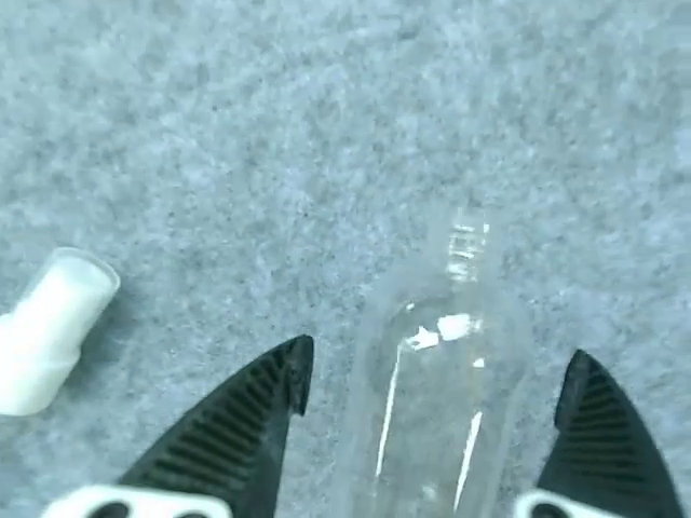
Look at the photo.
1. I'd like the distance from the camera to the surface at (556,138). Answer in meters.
The camera is 0.131 meters from the surface at (556,138).
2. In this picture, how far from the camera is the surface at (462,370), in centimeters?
The surface at (462,370) sits about 14.5 centimeters away.
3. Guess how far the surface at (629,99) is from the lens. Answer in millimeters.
The depth is 129 millimeters.
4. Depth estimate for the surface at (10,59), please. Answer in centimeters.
I'd say 12.2 centimeters.
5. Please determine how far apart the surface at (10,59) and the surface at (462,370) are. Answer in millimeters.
That's roughly 147 millimeters.
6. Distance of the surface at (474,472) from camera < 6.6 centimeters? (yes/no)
No
